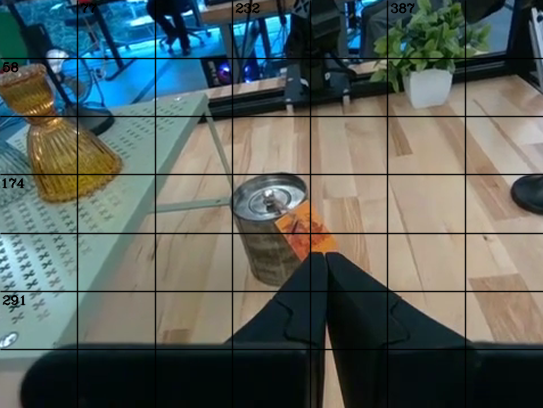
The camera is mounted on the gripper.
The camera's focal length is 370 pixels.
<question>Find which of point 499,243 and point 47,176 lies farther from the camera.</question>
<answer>Point 499,243</answer>
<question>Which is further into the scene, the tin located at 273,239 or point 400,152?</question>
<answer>Point 400,152</answer>
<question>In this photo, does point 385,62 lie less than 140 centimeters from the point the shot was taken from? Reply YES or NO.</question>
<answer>YES</answer>
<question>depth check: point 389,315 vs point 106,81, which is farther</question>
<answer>Point 106,81</answer>
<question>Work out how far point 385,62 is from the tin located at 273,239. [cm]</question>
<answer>Around 41.6 centimeters</answer>
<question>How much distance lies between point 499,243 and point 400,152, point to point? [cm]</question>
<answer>Around 21.1 centimeters</answer>
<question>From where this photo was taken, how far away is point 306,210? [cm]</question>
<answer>Around 32.4 centimeters</answer>
